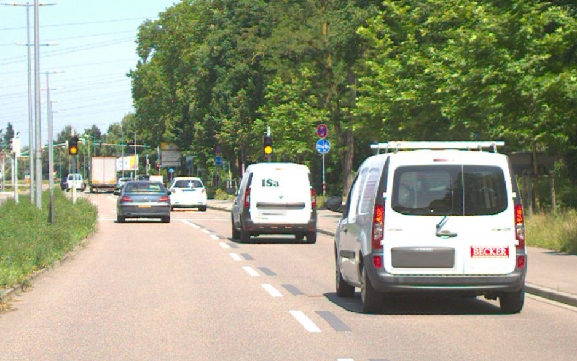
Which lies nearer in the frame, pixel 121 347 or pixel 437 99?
pixel 121 347

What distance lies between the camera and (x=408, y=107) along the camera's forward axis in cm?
5974

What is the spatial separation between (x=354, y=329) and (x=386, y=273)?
196cm

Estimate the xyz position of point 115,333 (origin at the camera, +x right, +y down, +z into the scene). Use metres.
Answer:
(-1.63, 1.42, 19.71)

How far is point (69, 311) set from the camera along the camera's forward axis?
22787 millimetres

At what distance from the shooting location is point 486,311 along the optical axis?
908 inches

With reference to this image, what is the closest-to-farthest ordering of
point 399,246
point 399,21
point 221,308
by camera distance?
point 399,246 → point 221,308 → point 399,21

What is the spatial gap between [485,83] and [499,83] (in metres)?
0.29

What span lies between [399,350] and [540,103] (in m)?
27.1

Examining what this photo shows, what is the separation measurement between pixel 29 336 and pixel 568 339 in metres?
4.91

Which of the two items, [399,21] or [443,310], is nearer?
[443,310]

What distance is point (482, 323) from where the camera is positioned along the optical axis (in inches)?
828

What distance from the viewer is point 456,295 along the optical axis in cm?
2267

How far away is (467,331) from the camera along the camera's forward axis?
20288 millimetres

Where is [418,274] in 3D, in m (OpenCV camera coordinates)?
(1.35, 0.97, 21.85)

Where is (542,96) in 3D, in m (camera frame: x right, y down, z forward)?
(5.30, -1.73, 44.38)

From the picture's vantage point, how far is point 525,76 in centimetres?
4386

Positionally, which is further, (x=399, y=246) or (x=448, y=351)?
(x=399, y=246)

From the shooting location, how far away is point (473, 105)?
51534 millimetres

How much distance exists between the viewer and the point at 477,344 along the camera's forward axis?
61.1 feet

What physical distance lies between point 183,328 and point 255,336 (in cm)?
99

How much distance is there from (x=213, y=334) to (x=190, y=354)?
87.8 inches

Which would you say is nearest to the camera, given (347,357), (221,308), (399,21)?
(347,357)
